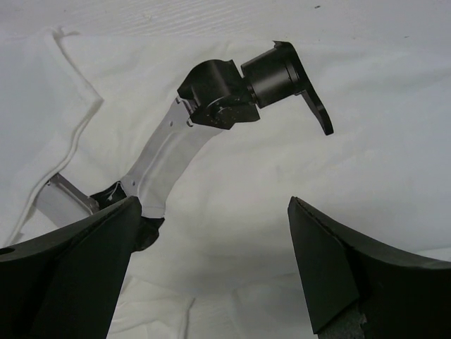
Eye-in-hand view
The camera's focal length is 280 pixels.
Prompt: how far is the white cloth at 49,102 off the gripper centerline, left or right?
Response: The side-to-side move that centers the gripper on the white cloth at 49,102 is 0.150 m left.

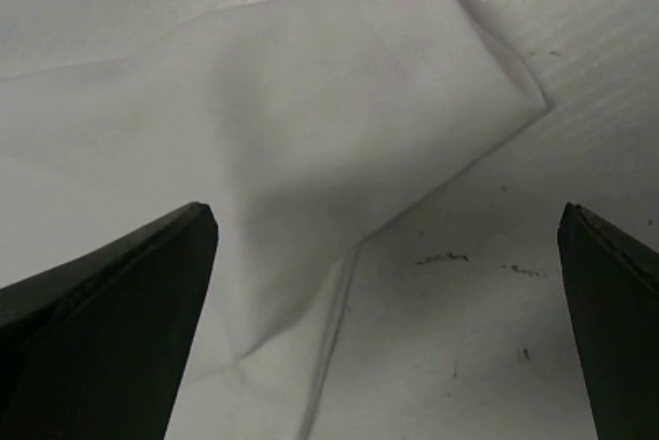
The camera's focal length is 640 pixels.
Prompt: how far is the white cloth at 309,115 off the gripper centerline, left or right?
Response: The side-to-side move that centers the gripper on the white cloth at 309,115 is 0.023 m left.

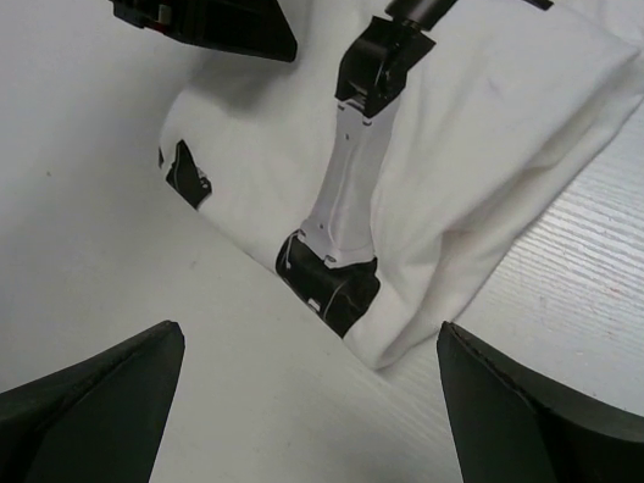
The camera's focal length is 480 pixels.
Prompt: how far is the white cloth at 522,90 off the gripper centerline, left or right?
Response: The side-to-side move that centers the gripper on the white cloth at 522,90 is 0.098 m right.

